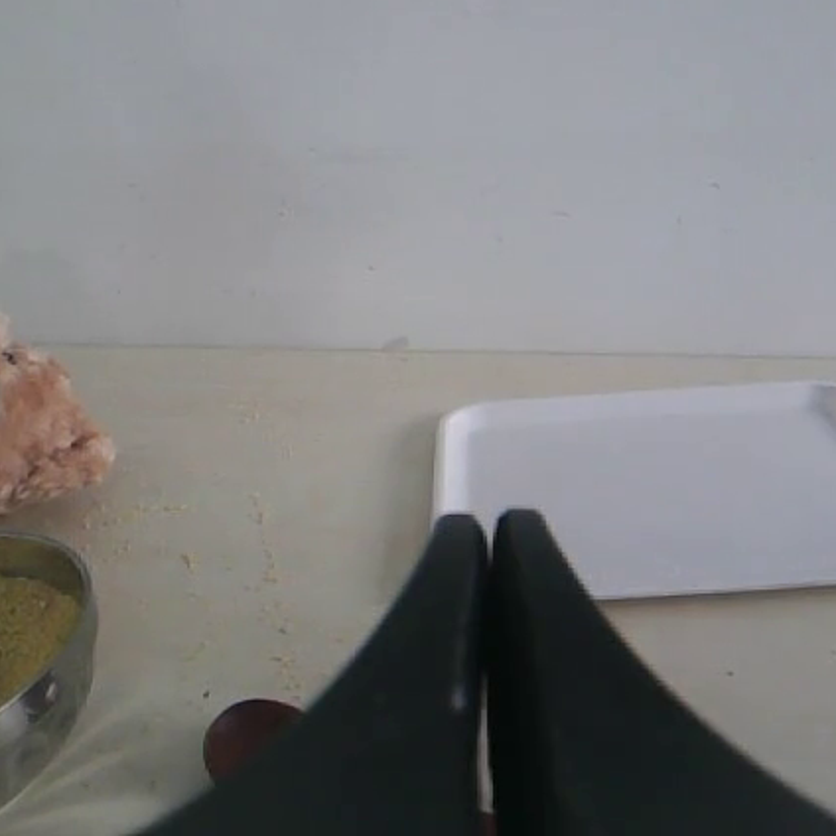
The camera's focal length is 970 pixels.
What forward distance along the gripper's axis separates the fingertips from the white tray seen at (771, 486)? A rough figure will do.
14 inches
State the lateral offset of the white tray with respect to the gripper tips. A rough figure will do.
right: 6 inches
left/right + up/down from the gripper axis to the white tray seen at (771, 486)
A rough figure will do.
right: 6 inches, down: 8 inches
